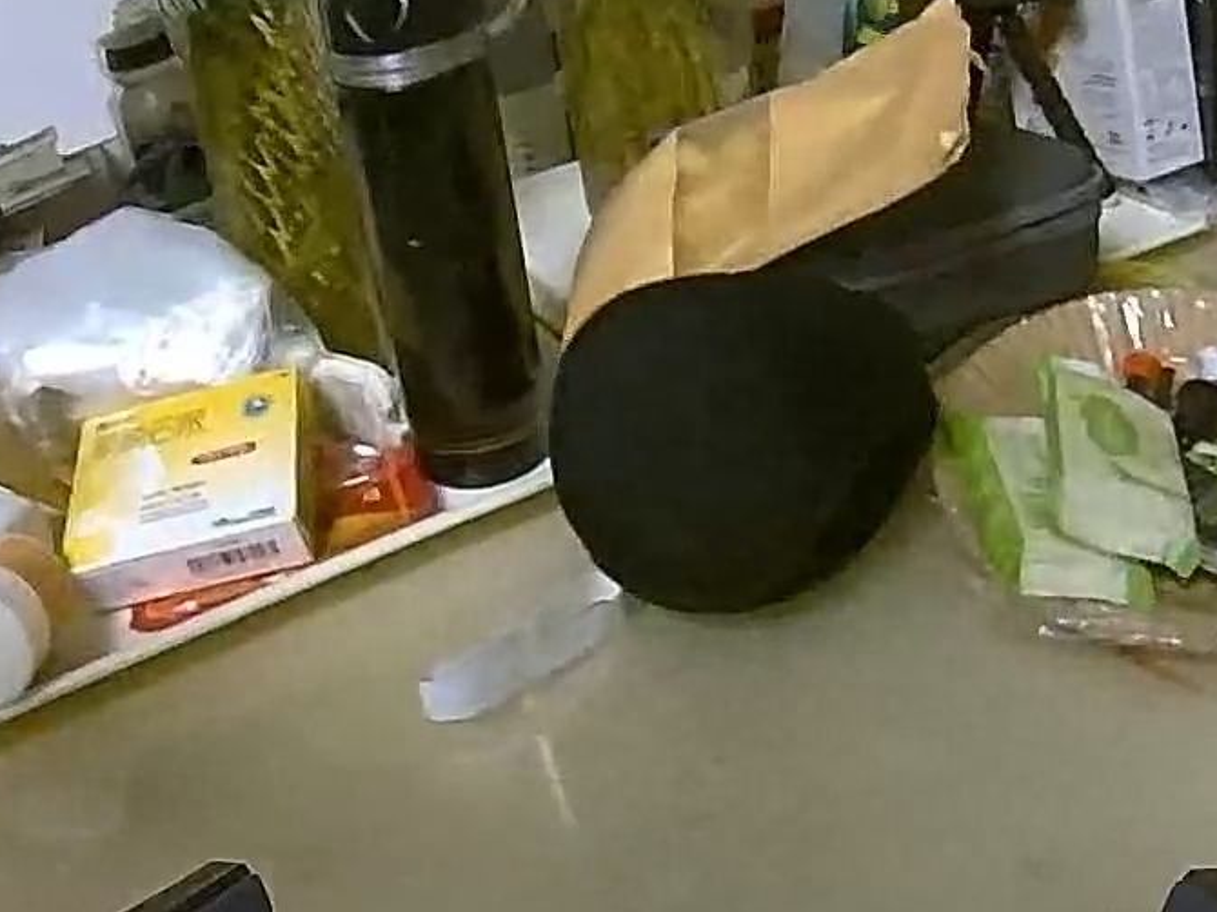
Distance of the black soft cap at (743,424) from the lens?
47.1 centimetres

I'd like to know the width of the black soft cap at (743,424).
14.0 centimetres

